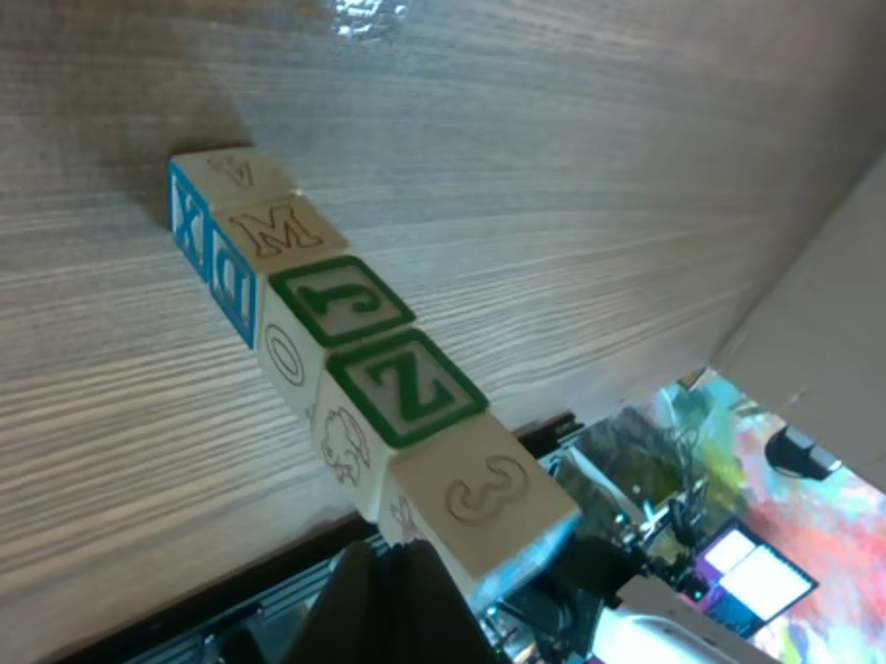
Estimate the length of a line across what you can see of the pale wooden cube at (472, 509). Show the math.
Physical span ~ 3.8 cm
Opposite edges: (414, 451), (537, 574)
Apparent span = sqrt((537 - 414)**2 + (574 - 451)**2) = 174 px
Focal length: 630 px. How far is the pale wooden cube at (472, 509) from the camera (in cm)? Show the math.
Depth = focal length * physical span / apparent span = 630 * 3.8 / 174 = 13.8 cm
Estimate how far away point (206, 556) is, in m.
0.37
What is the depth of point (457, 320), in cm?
36.5
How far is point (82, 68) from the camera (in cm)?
15.9
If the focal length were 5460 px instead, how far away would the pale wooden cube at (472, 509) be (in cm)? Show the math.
Depth = focal length * physical span / apparent span = 5460 * 3.8 / 174 = 119.2 cm
